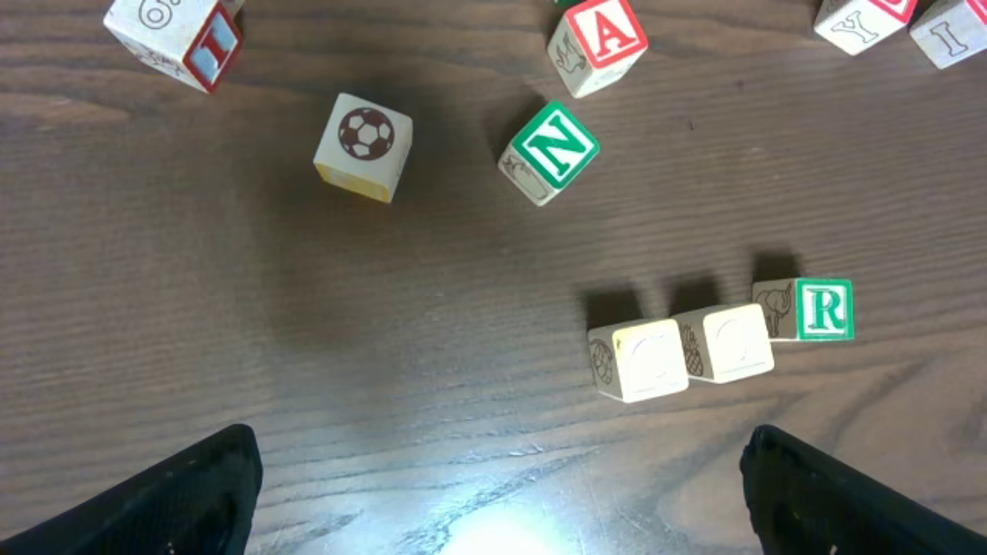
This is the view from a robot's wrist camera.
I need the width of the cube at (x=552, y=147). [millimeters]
39 mm
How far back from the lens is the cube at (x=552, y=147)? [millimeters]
207 mm
